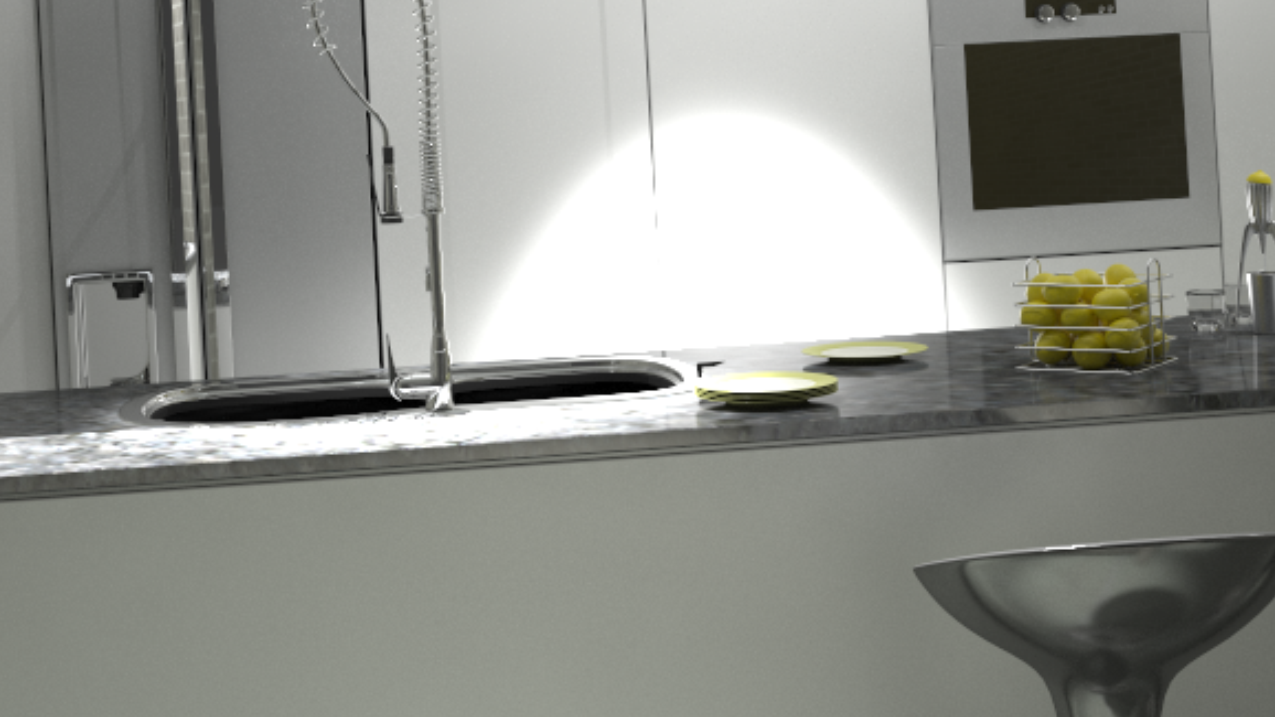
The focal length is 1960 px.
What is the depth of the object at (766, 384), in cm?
297.9
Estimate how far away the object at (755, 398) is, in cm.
297.9
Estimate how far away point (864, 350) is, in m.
3.397
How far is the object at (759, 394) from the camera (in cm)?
297.9
